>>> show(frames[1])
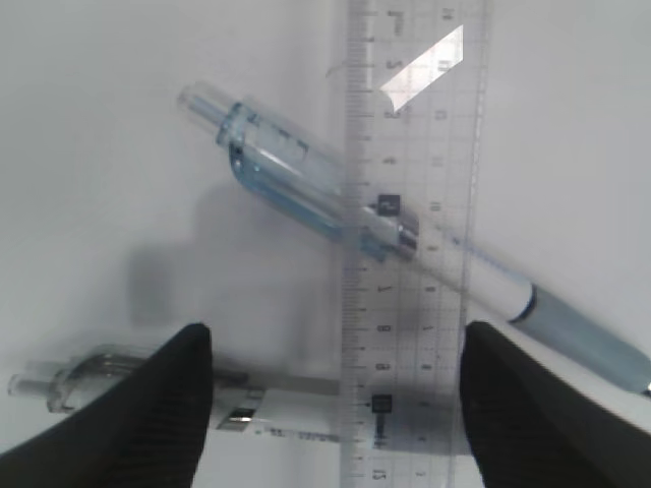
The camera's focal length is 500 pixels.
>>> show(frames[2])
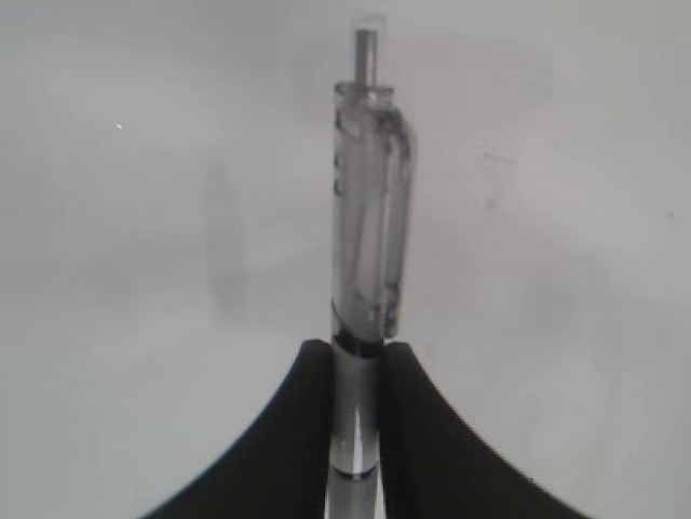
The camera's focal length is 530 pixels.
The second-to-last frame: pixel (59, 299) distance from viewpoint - 13 centimetres
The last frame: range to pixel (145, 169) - 18 centimetres
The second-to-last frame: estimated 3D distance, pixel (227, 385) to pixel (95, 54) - 9 centimetres
